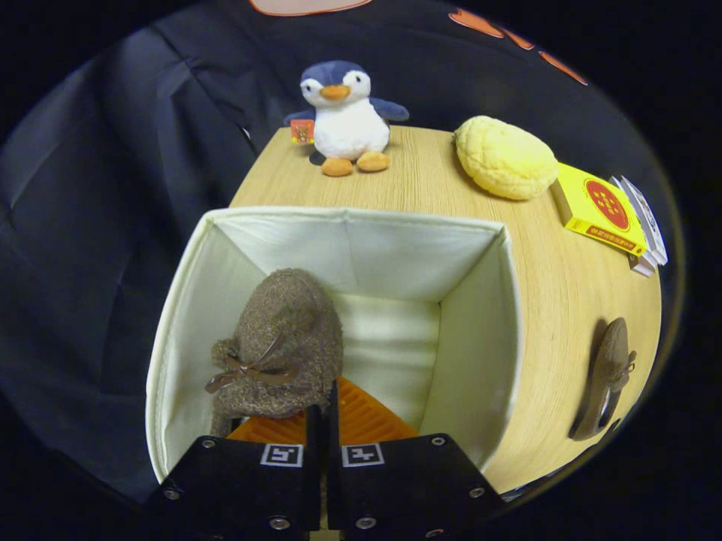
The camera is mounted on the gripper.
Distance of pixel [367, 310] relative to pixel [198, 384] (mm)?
Estimated: 185 mm.
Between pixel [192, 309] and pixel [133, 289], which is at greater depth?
It would be pixel [133, 289].
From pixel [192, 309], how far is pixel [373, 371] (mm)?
Looks like 188 mm.
